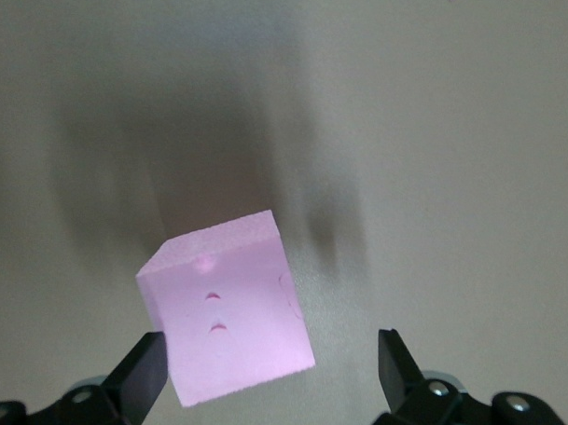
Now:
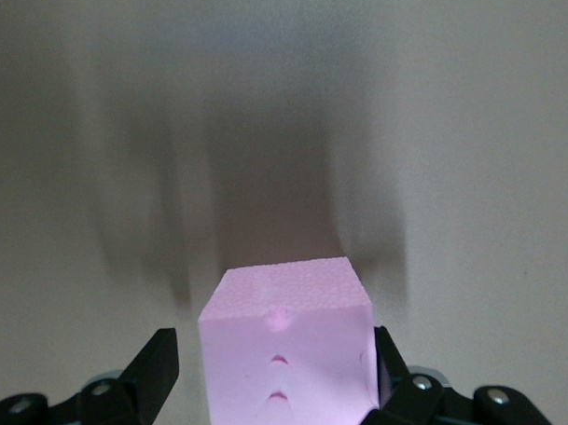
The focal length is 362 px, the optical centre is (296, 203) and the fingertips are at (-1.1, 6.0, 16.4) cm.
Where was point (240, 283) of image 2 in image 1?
[175, 246]
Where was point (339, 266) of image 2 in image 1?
[261, 217]
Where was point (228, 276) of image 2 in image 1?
[166, 244]
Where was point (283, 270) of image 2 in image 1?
[214, 230]
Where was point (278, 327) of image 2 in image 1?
[206, 269]
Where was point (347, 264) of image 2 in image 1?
[269, 214]
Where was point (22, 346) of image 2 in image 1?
out of view
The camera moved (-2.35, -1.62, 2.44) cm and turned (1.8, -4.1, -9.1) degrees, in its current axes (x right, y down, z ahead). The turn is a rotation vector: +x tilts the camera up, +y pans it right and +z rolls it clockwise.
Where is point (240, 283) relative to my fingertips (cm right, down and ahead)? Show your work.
In image 1: (175, 246)
Lens distortion: small
Corrected for the turn = (175, 246) rotated by (-1.8, 4.1, 9.1) degrees = (197, 239)
Disparity in y = 239 − 283 = -44 px
Pixels from centre = 239 − 203 = 36 px
Depth = (focal length × move down − pixels from centre × move ahead) / disparity = (362 × (-1.62) − 36 × 2.44) / (-44) = (-586.44 − 87.84) / (-44) = -674.28 / (-44) = 15.3 cm
Right of the camera = (x − centre x) × depth / focal length = (240 − 296) × 15.3 / 362 = -2.4 cm
Down from the camera = (y − centre y) × depth / focal length = (283 − 203) × 15.3 / 362 = 3.4 cm
From the fingertips = (right, down, depth) − fingertips = (-2.4, 3.4, 15.3) − (-1.1, 6.0, 16.4) = (-1.3, -2.6, -1.1) cm
Between the fingers? no
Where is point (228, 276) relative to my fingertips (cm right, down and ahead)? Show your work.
In image 1: (166, 244)
Lens distortion: small
Corrected for the turn = (166, 244) rotated by (-1.8, 4.1, 9.1) degrees = (189, 236)
Disparity in y = 236 − 276 = -40 px
Pixels from centre = 236 − 203 = 33 px
Depth = (focal length × move down − pixels from centre × move ahead) / disparity = (362 × (-1.62) − 33 × 2.44) / (-40) = (-586.44 − 80.52) / (-40) = -666.96 / (-40) = 16.7 cm
Right of the camera = (x − centre x) × depth / focal length = (228 − 296) × 16.7 / 362 = -3.1 cm
Down from the camera = (y − centre y) × depth / focal length = (276 − 203) × 16.7 / 362 = 3.4 cm
From the fingertips = (right, down, depth) − fingertips = (-3.1, 3.4, 16.7) − (-1.1, 6.0, 16.4) = (-2.0, -2.6, 0.3) cm
Between the fingers? no
